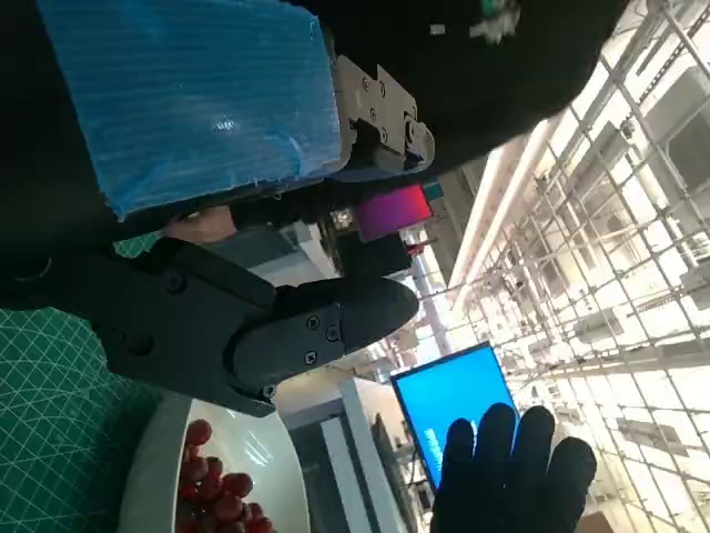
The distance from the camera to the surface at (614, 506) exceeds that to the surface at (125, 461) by 4.94 metres.
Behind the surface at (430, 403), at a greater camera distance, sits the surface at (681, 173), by 1.42 metres.
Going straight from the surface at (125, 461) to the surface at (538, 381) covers 5.85 metres.
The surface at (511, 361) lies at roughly 5.41 metres from the camera.
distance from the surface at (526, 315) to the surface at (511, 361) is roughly 0.60 metres
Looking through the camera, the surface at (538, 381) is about 5.44 metres away.
